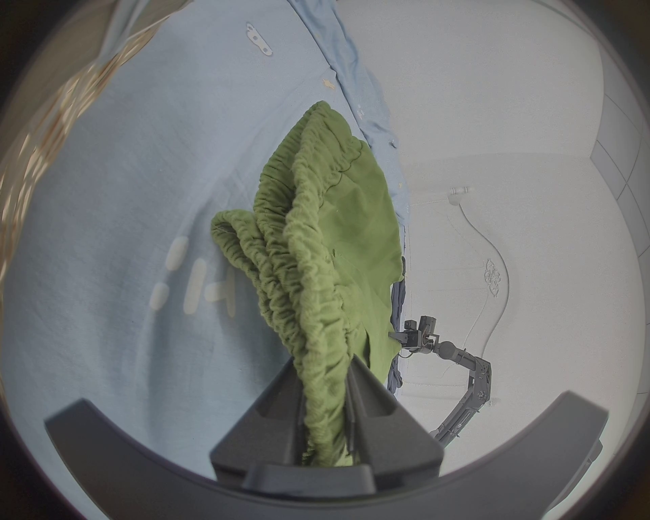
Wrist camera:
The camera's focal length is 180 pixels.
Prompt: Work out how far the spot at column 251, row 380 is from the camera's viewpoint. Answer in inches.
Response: Somewhere near 3.7 inches.

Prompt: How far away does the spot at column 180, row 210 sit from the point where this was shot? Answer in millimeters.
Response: Roughly 68 millimeters from the viewpoint.

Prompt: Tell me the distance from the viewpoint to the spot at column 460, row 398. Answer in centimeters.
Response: Depth: 61.6 centimeters.

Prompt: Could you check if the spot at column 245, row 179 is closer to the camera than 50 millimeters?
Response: No

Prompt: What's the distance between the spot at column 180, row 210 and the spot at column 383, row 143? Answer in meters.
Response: I get 0.611 meters.

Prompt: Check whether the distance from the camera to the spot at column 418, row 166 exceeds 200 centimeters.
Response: No

